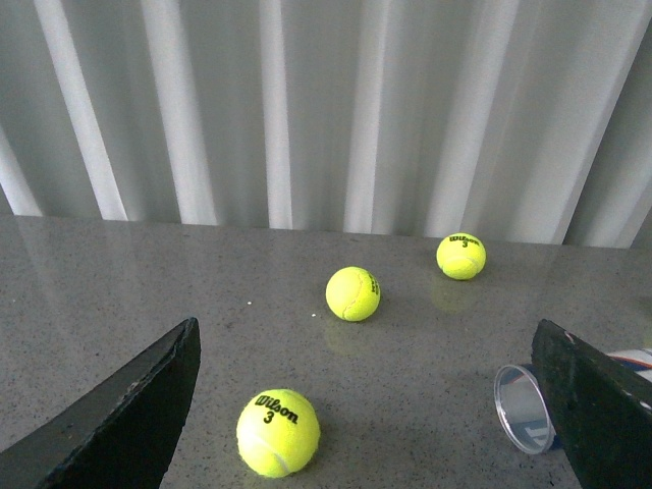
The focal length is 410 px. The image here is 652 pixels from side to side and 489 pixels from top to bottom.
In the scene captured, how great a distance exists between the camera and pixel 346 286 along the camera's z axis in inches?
18.89

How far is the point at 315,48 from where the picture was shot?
556mm

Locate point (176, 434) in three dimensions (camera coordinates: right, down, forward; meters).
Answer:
(-0.033, 0.040, 0.088)

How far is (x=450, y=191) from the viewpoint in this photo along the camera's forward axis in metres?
0.657

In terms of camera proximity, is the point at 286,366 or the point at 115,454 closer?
the point at 115,454

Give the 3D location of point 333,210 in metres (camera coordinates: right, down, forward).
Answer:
(0.014, -0.069, 0.702)

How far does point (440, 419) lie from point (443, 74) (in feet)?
1.499

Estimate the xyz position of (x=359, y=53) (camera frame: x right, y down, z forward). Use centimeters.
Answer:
(4.6, -27.0, 55.5)

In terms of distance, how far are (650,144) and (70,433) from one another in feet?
2.545

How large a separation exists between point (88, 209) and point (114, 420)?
773 millimetres

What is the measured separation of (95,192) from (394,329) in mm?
544

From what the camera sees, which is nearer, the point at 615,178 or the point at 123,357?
the point at 123,357

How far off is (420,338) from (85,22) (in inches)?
23.70

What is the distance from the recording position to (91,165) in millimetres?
651

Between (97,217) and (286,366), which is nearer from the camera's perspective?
(286,366)

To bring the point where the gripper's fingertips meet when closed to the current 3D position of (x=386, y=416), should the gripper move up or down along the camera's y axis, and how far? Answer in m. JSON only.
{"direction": "down", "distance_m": 0.139}

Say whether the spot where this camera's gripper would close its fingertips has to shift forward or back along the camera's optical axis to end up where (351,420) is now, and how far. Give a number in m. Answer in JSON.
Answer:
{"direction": "forward", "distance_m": 0.285}

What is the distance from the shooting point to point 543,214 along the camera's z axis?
683 millimetres

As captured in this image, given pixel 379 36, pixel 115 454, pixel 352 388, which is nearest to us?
pixel 115 454

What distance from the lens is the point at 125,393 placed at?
0.072m

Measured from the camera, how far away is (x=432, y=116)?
0.610m

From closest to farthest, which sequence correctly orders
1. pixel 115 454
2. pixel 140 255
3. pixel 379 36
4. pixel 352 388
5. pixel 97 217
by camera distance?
pixel 115 454
pixel 352 388
pixel 379 36
pixel 140 255
pixel 97 217

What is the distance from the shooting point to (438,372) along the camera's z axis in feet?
1.453

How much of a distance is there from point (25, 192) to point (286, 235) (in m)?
0.452

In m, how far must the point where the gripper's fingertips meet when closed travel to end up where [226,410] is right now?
0.332

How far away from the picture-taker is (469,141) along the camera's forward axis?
61.0 centimetres

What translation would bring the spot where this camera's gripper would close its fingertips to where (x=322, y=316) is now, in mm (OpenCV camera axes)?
(-13, 62, 412)
